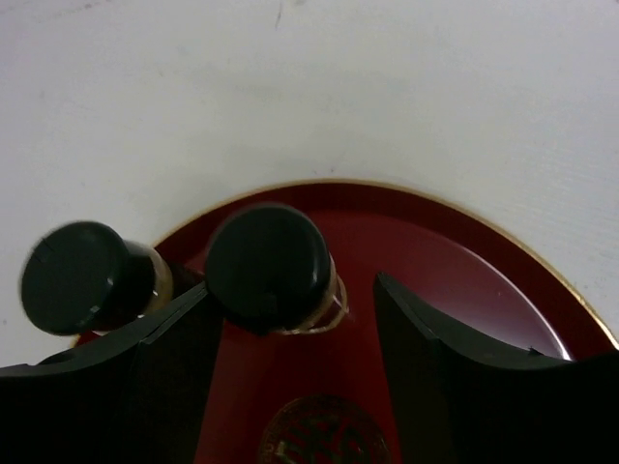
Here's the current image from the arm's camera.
> Order the spot at (194, 391) and the spot at (593, 336) by distance to the camera: which is closest?
The spot at (194, 391) is nearer.
> The spot at (402, 276): more than 12 centimetres from the lens or not?
Yes
> How far into the scene is the spot at (445, 148), counting from the camera? (in centimeters)
It's 23.6 centimetres away.
> Report the point-to-point distance between the spot at (445, 148) and the spot at (593, 336). (in centimeters)
Close to 12.8 centimetres.
